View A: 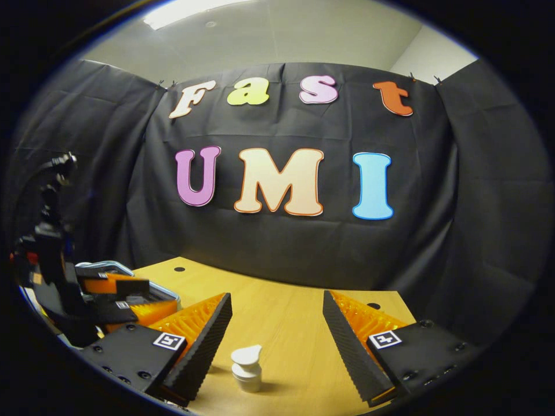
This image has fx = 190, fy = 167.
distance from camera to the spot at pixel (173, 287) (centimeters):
57.4
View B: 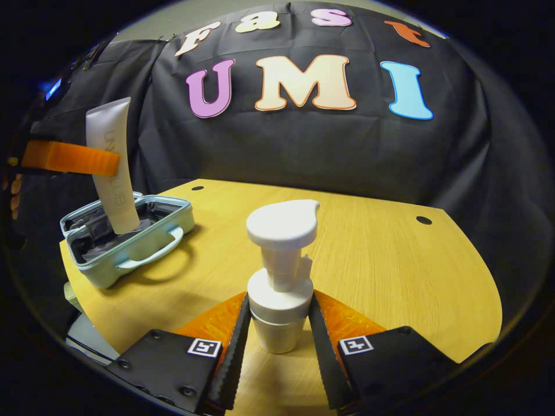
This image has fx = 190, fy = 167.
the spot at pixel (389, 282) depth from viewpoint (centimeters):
24.4
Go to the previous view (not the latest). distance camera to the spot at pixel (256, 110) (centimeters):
77.5
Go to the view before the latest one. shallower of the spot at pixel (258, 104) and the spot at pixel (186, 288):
spot at pixel (186, 288)
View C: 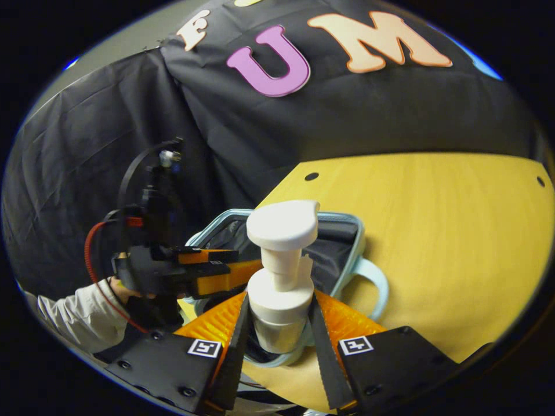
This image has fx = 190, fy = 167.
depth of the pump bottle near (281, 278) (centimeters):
9.6
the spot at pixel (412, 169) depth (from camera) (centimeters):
42.7
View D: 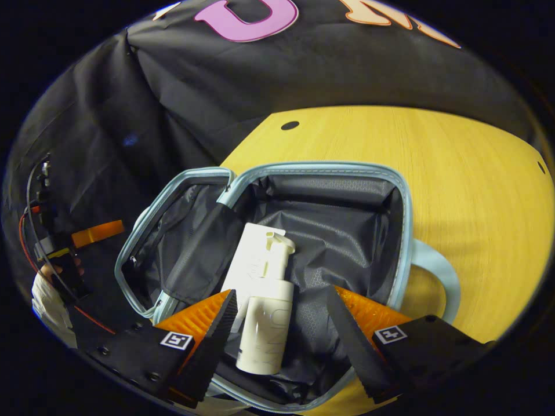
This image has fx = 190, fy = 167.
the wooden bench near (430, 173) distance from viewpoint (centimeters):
23.5
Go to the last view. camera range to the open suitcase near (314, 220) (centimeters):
24.8
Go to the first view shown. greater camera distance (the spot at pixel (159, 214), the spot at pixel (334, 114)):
spot at pixel (159, 214)
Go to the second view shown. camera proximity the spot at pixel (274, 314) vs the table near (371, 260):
spot at pixel (274, 314)
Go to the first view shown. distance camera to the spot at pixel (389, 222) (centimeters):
63.6
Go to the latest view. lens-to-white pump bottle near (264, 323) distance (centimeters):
13.6
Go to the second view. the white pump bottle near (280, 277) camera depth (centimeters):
9.9
